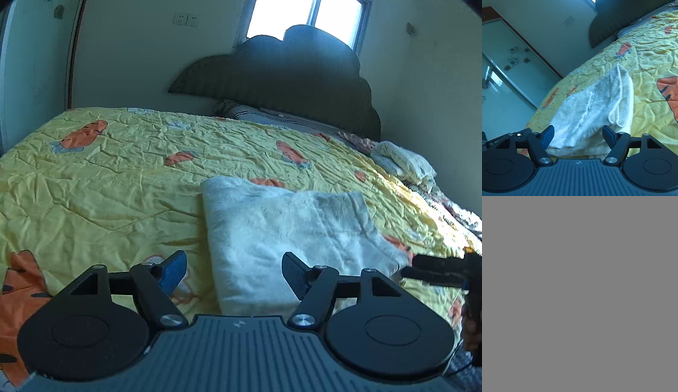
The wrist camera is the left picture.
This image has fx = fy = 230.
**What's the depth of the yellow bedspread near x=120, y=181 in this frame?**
The camera is 13.0 inches from the yellow bedspread near x=120, y=181.

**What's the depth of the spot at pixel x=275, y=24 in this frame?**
The camera is 50.3 inches from the spot at pixel x=275, y=24.

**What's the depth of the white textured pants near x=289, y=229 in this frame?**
The camera is 11.5 inches from the white textured pants near x=289, y=229.

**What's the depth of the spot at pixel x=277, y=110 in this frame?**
The camera is 63.3 inches from the spot at pixel x=277, y=110.

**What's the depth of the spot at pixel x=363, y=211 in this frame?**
The camera is 13.6 inches from the spot at pixel x=363, y=211.

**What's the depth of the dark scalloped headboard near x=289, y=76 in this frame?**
The camera is 57.0 inches from the dark scalloped headboard near x=289, y=76.

